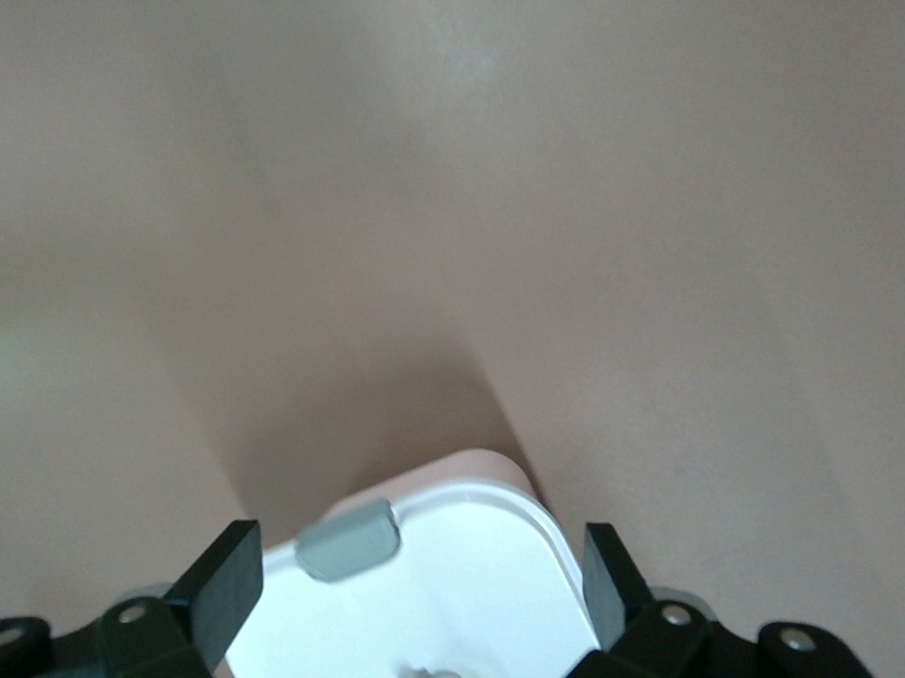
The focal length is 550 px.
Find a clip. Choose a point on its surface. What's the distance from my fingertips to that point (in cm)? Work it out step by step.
Where the fingertips would meet: at (422, 552), depth ≈ 16.4 cm
Clip: at (348, 537), depth ≈ 32.3 cm
Ahead = object depth - fingertip depth = 32.3 - 16.4 = 15.9 cm
Right of the fingertips ≈ -5.4 cm
Down from the fingertips ≈ 5.2 cm
Total distance = √(ahead² + right² + down²) = √(15.9² + (-5.4)² + 5.2²) = 17.6 cm
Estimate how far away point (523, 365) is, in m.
0.459
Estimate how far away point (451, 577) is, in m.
0.328
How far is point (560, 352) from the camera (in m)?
0.455
